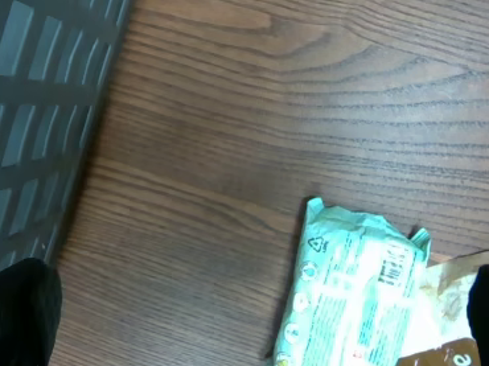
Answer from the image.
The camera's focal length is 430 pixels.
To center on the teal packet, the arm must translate right.
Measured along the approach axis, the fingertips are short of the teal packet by 12.5 cm.
